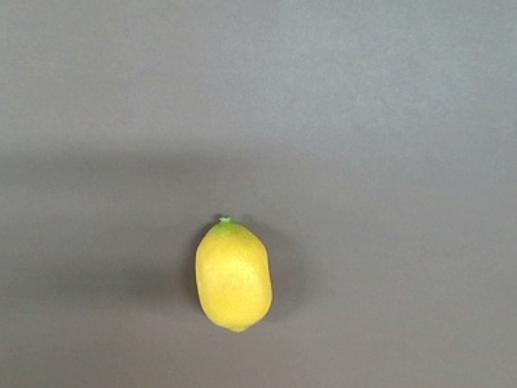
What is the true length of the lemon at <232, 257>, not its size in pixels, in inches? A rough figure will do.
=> 4 inches
